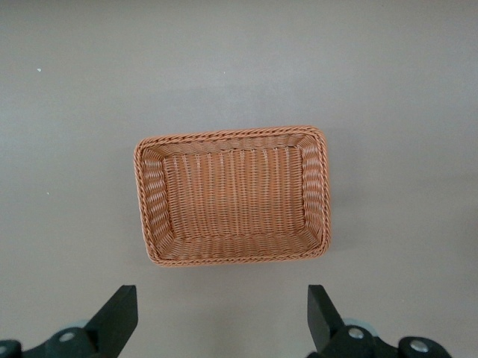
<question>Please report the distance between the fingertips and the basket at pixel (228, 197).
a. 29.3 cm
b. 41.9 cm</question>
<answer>b.</answer>
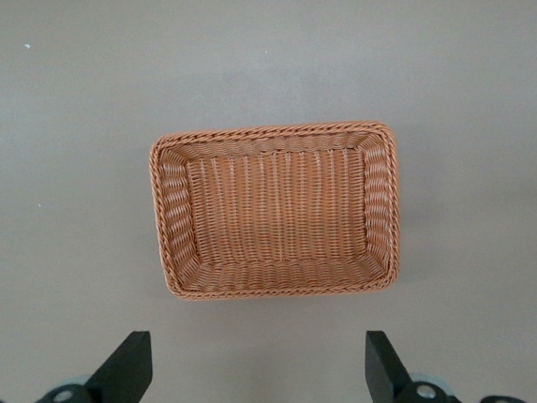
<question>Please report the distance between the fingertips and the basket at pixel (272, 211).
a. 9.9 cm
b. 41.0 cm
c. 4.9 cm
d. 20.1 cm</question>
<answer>b.</answer>
